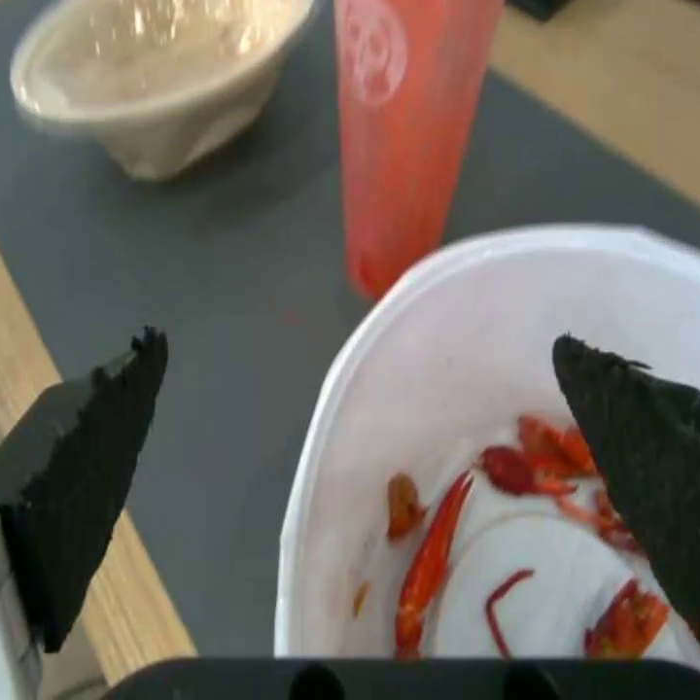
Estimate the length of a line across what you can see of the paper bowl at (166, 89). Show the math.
Actual size ≈ 16.6 cm
Opposite edges: (13, 89), (272, 89)
Size in the image = 272 - 13 = 259 px
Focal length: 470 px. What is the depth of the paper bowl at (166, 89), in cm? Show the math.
Distance from the camera = focal length * actual size / size in the image = 470 * 16.6 / 259 = 30.1 cm
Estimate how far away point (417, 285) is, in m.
0.187
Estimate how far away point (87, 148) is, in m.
0.365
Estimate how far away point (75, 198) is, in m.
0.343
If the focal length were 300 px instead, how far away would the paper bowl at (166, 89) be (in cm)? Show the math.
Distance from the camera = focal length * actual size / size in the image = 300 * 16.6 / 259 = 19.2 cm
